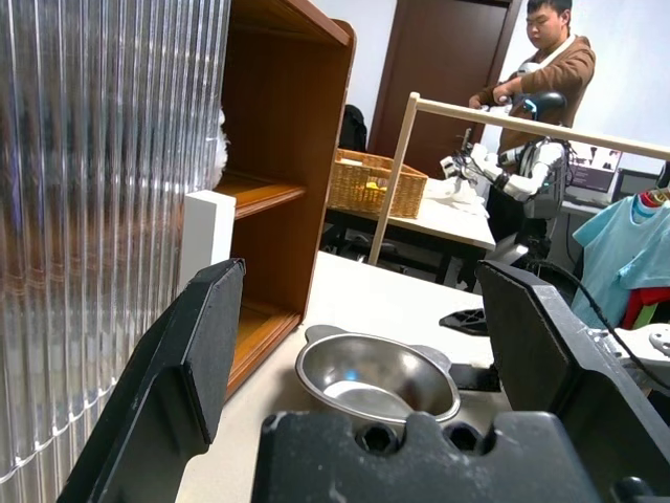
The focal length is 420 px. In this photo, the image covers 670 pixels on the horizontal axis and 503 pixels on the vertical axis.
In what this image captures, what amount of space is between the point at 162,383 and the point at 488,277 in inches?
3.17

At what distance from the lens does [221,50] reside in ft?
0.773

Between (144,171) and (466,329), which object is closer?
(144,171)

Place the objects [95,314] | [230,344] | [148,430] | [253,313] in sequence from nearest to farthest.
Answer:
[148,430] < [230,344] < [95,314] < [253,313]

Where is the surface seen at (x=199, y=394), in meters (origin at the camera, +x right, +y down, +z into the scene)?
(-0.024, 0.025, 0.074)

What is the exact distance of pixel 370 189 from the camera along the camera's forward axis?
1.148 meters

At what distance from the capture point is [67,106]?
0.489 ft

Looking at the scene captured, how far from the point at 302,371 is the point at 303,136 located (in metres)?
0.238

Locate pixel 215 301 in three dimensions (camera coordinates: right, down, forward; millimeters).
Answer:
(-25, 10, 86)

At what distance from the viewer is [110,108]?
0.170 meters

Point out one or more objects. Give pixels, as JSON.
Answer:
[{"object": "person", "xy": [544, 53]}]

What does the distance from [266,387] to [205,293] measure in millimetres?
341

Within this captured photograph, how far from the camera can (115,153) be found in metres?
0.179

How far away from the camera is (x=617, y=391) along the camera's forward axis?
0.214ft

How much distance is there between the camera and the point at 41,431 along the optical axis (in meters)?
0.175

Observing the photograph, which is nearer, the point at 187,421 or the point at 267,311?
the point at 187,421

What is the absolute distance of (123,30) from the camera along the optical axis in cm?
16.4
